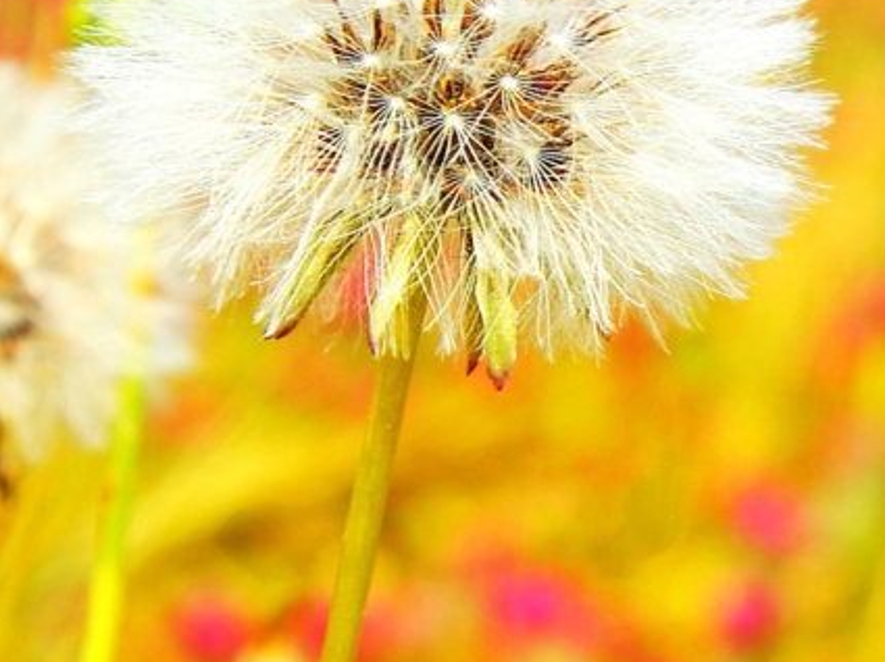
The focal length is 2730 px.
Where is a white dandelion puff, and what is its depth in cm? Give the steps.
Pixel: (457, 78)
Edges: (94, 46), (825, 115)
Span in pixels = sqrt((825 - 94)**2 + (115 - 46)**2) = 734 px
Real span ~ 4.4 cm
Distance from the camera = focal length * real span / span in pixels = 2730 * 4.4 / 734 = 16.4 cm
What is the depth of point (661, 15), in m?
0.167
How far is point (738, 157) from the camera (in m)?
0.165
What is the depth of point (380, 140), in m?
0.163
